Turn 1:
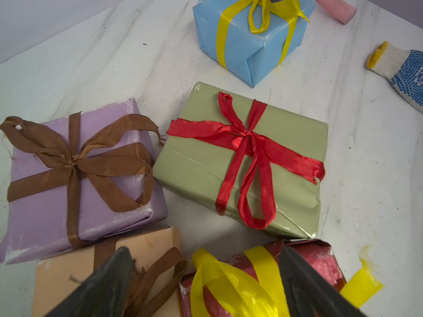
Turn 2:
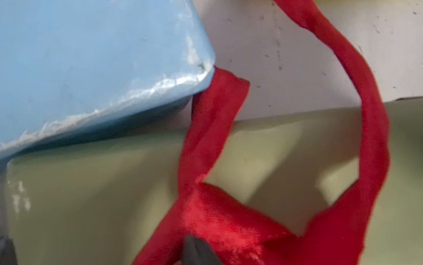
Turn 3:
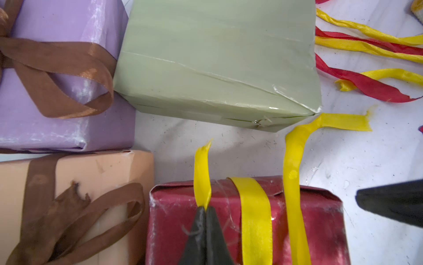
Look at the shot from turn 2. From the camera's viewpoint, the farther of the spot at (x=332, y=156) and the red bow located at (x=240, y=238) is the spot at (x=332, y=156).
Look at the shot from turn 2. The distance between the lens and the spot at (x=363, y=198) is 5.0 inches.
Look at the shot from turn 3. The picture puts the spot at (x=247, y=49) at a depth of 5.0 inches.
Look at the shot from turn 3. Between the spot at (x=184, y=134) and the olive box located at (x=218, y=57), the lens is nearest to the olive box located at (x=218, y=57).
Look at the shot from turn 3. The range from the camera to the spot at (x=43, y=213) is 4.0 inches.
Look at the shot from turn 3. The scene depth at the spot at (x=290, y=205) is 3.8 inches.
